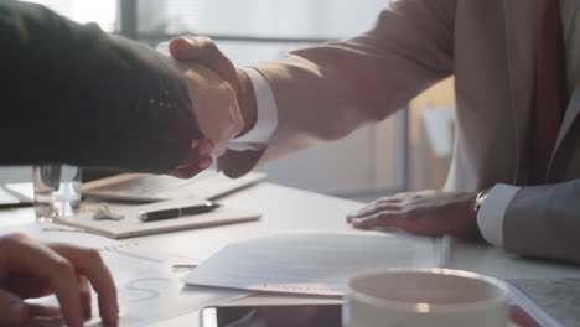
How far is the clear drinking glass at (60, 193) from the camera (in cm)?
178.1
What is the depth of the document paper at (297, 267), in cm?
148.5
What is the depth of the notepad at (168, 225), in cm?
168.9
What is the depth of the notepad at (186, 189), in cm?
194.9
